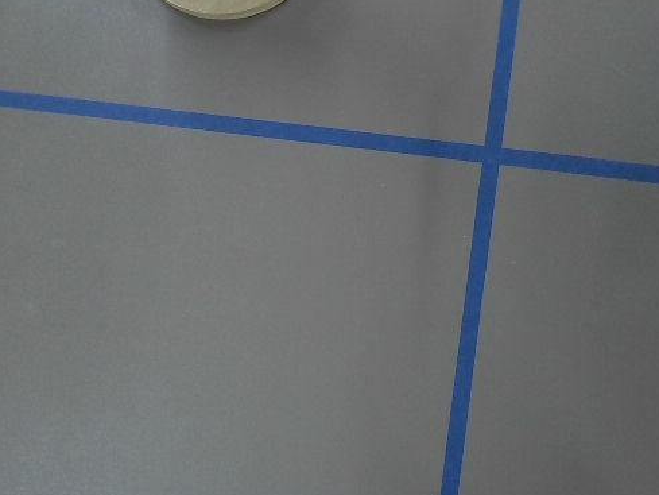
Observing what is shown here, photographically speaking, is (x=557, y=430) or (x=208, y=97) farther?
(x=208, y=97)

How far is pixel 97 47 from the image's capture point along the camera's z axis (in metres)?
0.386

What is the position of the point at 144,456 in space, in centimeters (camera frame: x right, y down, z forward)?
(-10.9, 12.3, 37.2)

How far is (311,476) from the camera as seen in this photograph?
36.1cm

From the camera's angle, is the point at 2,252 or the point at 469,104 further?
the point at 2,252

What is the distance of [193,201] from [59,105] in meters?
0.103

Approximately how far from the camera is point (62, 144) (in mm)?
385

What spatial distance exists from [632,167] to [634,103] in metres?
0.037

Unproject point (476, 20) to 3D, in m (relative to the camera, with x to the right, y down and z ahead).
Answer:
(0.085, -0.132, 0.363)

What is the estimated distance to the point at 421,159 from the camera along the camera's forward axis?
0.363 m

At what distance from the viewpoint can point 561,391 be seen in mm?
349

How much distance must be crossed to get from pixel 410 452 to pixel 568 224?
0.158 m

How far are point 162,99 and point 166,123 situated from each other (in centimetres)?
1.5

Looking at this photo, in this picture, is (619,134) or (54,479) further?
(54,479)

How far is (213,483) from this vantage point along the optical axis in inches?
14.45

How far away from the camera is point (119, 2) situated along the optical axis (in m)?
0.385

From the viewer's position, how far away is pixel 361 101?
0.368 metres

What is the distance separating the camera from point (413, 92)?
36.5 centimetres

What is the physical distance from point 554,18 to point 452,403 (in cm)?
22.9

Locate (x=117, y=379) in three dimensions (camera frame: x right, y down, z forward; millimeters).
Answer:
(-126, 79, 376)

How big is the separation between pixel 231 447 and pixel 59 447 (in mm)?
104
